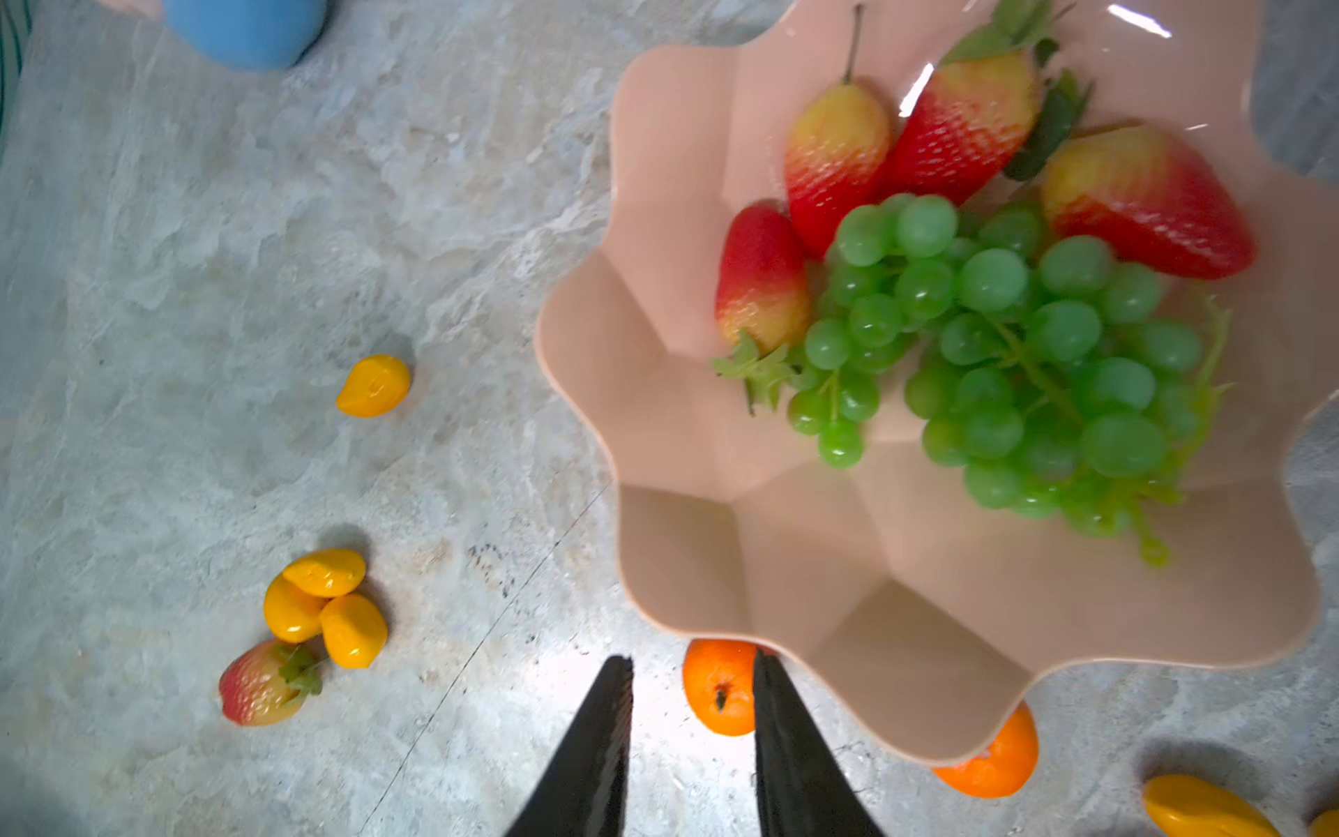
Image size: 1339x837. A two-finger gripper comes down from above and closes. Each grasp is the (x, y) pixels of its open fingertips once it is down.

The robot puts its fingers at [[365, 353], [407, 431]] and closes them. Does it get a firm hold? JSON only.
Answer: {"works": true}

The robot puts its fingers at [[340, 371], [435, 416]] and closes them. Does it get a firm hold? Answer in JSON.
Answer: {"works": true}

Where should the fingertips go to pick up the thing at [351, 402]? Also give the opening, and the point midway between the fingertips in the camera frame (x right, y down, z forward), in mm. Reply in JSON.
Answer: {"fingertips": [[360, 425], [414, 350]], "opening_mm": 51, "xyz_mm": [-168, -12, 261]}

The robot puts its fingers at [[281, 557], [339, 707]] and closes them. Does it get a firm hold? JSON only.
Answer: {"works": true}

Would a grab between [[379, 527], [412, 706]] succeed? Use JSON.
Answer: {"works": false, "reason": "slips"}

